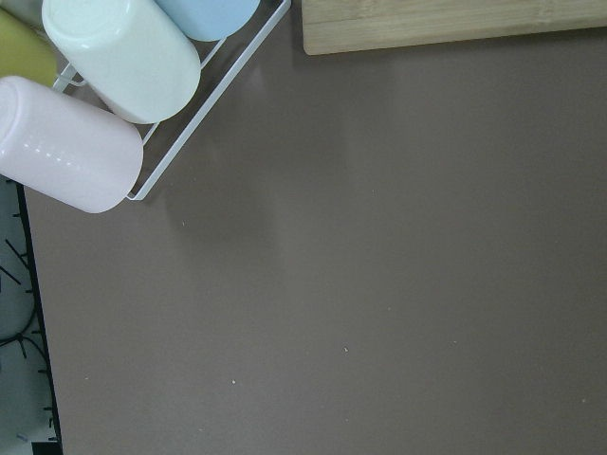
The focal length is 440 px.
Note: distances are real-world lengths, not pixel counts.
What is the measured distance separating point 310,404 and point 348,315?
8.8 centimetres

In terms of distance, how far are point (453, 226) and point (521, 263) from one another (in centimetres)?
6.1

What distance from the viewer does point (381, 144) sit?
37.1cm

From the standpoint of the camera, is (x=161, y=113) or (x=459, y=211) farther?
(x=459, y=211)

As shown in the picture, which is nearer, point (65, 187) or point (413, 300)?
point (65, 187)

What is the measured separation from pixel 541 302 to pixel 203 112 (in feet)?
1.071

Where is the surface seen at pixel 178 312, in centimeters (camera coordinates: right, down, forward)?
(-11.6, 7.7, 41.0)

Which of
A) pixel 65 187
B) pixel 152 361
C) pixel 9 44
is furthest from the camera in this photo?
pixel 152 361

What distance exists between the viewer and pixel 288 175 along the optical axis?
38.6cm

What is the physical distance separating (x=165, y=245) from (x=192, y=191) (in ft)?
0.186

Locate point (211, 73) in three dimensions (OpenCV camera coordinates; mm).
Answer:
(-82, -139, 391)

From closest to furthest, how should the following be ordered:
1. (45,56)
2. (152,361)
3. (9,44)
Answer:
(9,44) < (45,56) < (152,361)

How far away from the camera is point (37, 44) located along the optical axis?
1.087 ft

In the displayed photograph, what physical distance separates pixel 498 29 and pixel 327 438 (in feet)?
1.205

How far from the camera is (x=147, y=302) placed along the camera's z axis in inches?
16.34

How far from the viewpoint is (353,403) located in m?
0.387

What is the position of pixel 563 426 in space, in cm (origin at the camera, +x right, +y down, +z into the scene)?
(21.3, 16.1, 35.9)

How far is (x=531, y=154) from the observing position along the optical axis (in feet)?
1.152

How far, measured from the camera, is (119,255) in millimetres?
417

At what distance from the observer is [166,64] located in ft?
0.935

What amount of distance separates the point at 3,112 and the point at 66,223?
0.626ft

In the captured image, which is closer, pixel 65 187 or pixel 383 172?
pixel 65 187

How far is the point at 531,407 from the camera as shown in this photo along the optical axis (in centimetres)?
36.2
